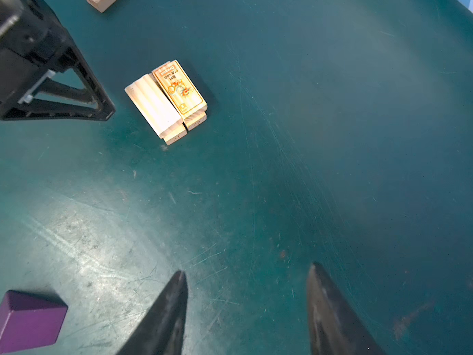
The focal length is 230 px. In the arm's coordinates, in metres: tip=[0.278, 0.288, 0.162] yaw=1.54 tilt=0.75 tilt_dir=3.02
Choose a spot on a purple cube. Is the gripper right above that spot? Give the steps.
Purple cube: pixel (26, 325)
Spot straight below the gripper: (222, 244)
Gap right in the image: about -0.160 m
Gap up in the image: about -0.056 m
Image right, in the arm's axes = (cos(yaw), sin(yaw)) = (cos(1.54), sin(1.54)) = (0.031, 1.000)
Image up, in the arm's axes = (-sin(yaw), cos(yaw)) = (-1.000, 0.031)
Move = gap right * image right + gap up * image up = -0.160 * (0.031, 1.000) + (-0.056) * (-1.000, 0.031) = (0.051, -0.162) m
New position = tip + move = (0.278, 0.288) + (0.051, -0.162) = (0.329, 0.126) m
Length of the move = sqrt(0.051^2 + (-0.162)^2) = 0.170 m
Lined up (within 0.02 m)? 0.170 >= 0.02, so no
